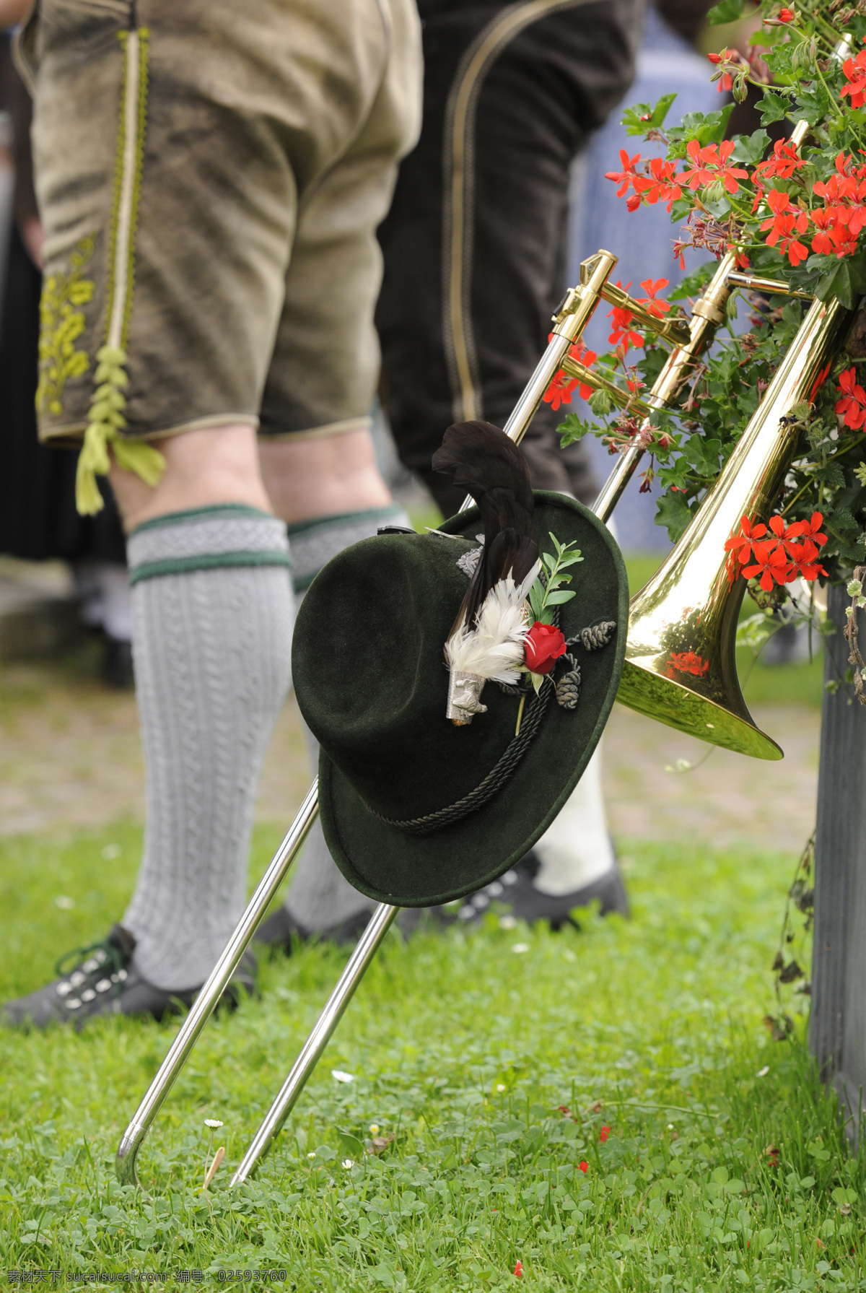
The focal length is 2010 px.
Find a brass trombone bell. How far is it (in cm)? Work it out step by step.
Pixel: (710, 577)
Opposite edges: (667, 724), (815, 302)
Apparent size = √((815 − 667)² + (724 − 302)²) = 447 px
Real size ≈ 29.8 cm
Distance = focal length × real size ÷ apparent size = 2010 × 29.8 ÷ 447 = 134.0 cm
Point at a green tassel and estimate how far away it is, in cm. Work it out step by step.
Pixel: (110, 436)
Opposite edges: (99, 511), (114, 348)
Apparent size = √((114 − 99)² + (511 − 348)²) = 164 px
Real size ≈ 13.7 cm
Distance = focal length × real size ÷ apparent size = 2010 × 13.7 ÷ 164 = 167.9 cm
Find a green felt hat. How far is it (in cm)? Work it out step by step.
Pixel: (408, 724)
Opposite edges: (382, 899), (537, 492)
Apparent size = √((537 − 382)² + (899 − 492)²) = 436 px
Real size ≈ 27.9 cm
Distance = focal length × real size ÷ apparent size = 2010 × 27.9 ÷ 436 = 128.6 cm
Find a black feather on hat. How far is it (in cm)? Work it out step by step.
Pixel: (495, 567)
Opposite edges: (485, 711), (493, 427)
Apparent size = √((493 − 485)² + (711 − 427)²) = 284 px
Real size ≈ 17.9 cm
Distance = focal length × real size ÷ apparent size = 2010 × 17.9 ÷ 284 = 126.7 cm
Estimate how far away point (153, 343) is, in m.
1.691
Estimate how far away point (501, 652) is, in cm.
124.4
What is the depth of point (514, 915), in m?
2.061
